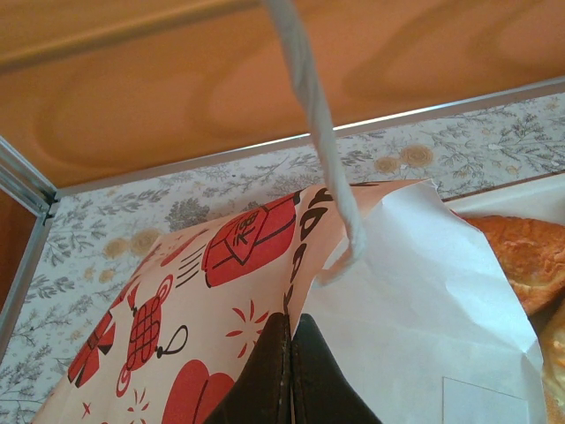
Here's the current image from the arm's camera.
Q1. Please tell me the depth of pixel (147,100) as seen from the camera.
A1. Pixel (147,100) sits about 45.2 cm away.

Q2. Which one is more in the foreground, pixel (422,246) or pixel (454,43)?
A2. Pixel (422,246) is closer.

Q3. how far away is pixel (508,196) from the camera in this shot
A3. Pixel (508,196) sits about 37.2 cm away.

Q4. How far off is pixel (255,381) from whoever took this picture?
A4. I'd say 6.0 cm.

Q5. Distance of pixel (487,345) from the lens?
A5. 15.7 cm or so.

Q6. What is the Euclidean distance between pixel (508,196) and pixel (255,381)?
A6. Roughly 40.3 cm.

